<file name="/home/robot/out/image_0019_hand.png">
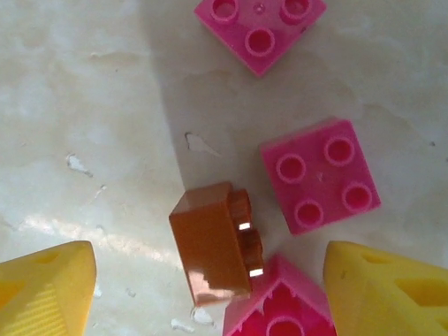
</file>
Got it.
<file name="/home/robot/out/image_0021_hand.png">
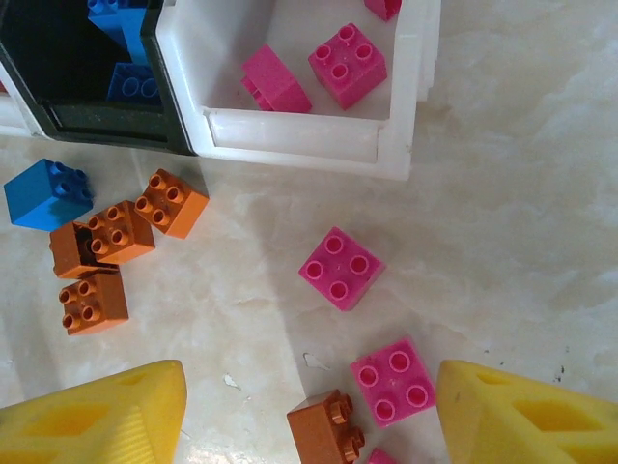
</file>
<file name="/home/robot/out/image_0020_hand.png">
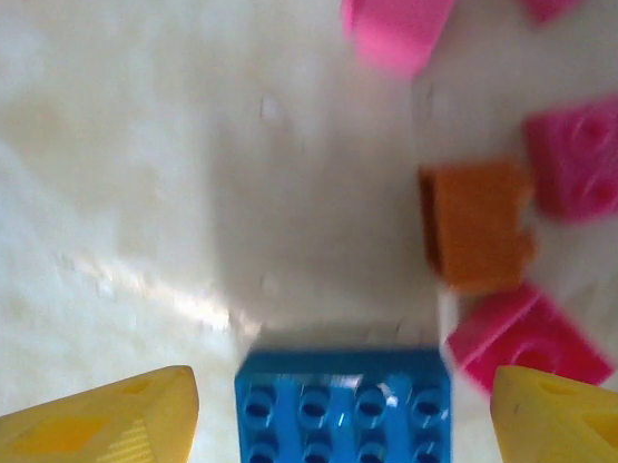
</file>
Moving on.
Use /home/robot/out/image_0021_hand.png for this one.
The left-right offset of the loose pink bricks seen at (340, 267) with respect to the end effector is 15 mm right.
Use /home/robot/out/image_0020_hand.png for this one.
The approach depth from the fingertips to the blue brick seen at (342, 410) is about 23 mm.
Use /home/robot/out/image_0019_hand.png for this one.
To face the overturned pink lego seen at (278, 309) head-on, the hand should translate 24 mm right and 37 mm down.
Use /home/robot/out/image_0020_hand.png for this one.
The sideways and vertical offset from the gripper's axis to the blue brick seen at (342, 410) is 0 mm left and 33 mm down.
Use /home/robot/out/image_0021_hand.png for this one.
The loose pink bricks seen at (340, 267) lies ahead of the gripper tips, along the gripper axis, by 97 mm.
